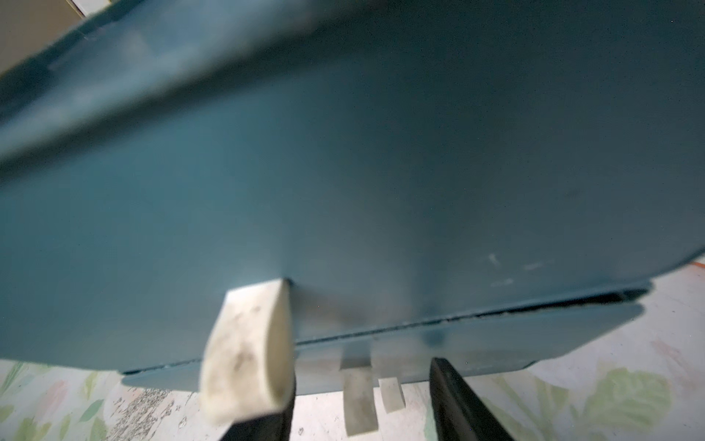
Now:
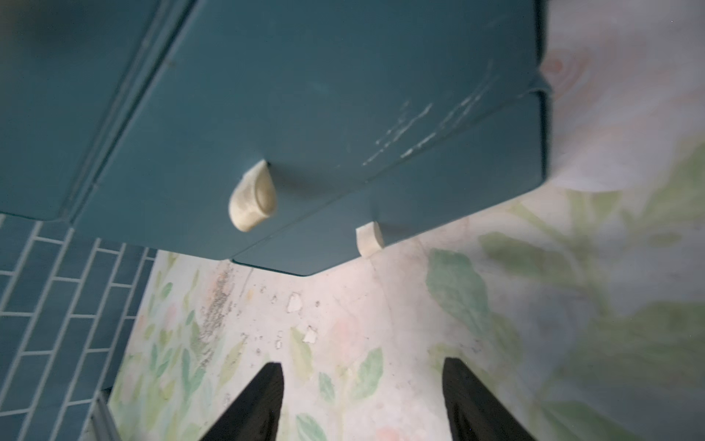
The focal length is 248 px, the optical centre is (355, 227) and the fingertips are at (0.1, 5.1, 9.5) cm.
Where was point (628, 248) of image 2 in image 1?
[577, 438]
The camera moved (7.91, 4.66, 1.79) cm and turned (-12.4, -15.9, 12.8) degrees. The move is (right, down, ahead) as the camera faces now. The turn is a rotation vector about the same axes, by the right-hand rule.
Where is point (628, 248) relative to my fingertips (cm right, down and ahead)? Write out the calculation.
In image 1: (577, 438)
Lens distortion: small
Corrected for the turn = (577, 438) rotated by (12.4, 15.9, -12.8) degrees = (742, 347)
Shift in x = 742 - 628 = 114 px
Pixels from centre = 742 - 355 = 387 px
Depth = (focal length × move right - pixels from centre × move ahead) / shift = (248 × 7.91 - 387 × 1.79) / 114 = (1961.68 - 692.73) / 114 = 1268.95 / 114 = 11.1 cm
Right of the camera = (x - centre x) × depth / focal length = (628 - 355) × 11.1 / 248 = 12.2 cm
Down from the camera = (y - centre y) × depth / focal length = (248 - 227) × 11.1 / 248 = 0.9 cm
Offset = (right, down, depth) - fingertips = (12.2, 0.9, 11.1) - (0.1, 5.1, 9.5) = (12.1, -4.2, 1.6) cm
If I closed now, would that point be between the fingertips? no
